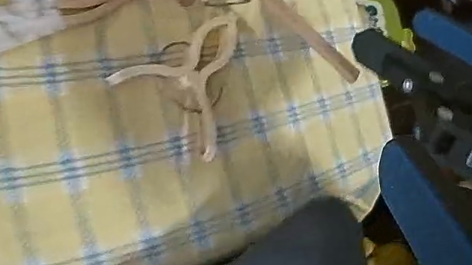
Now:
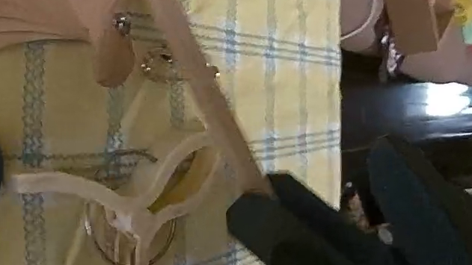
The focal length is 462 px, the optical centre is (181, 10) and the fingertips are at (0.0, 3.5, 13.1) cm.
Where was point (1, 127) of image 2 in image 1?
[134, 42]
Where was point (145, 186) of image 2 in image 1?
[188, 57]
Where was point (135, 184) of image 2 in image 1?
[185, 58]
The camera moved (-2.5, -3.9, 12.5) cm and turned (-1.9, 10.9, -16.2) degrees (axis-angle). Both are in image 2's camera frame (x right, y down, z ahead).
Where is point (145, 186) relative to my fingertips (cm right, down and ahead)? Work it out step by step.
In image 1: (188, 57)
Lens distortion: large, but it has little effect on this depth
Corrected for the turn = (188, 57) rotated by (1.9, -10.9, 16.2) degrees = (89, 30)
Parallax in y = 30 - 186 = -156 px
Pixels from centre = 30 - 10 = 20 px
Depth = (focal length * move down - pixels from centre * move ahead) / parallax = (462 * (-3.9) - 20 * 12.5) / (-156) = (-1801.8 - 250) / (-156) = -2051.8 / (-156) = 13.2 cm
Right of the camera ~ -1.1 cm
Down from the camera ~ 5.3 cm
From the fingertips = (right, down, depth) - fingertips = (-1.1, 5.3, 13.2) - (0.0, 3.5, 13.1) = (-1.1, 1.8, 0.1) cm
Would closing now pinch that exact spot? maybe
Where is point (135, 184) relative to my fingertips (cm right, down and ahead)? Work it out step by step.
In image 1: (185, 58)
Lens distortion: large, but it has little effect on this depth
Corrected for the turn = (185, 58) rotated by (1.9, -10.9, 16.2) degrees = (86, 30)
Parallax in y = 30 - 184 = -154 px
Pixels from centre = 30 - 10 = 20 px
Depth = (focal length * move down - pixels from centre * move ahead) / parallax = (462 * (-3.9) - 20 * 12.5) / (-154) = (-1801.8 - 250) / (-154) = -2051.8 / (-154) = 13.3 cm
Right of the camera ~ -1.4 cm
Down from the camera ~ 5.3 cm
From the fingertips = (right, down, depth) - fingertips = (-1.4, 5.3, 13.3) - (0.0, 3.5, 13.1) = (-1.4, 1.8, 0.2) cm
Would closing now pinch that exact spot? no
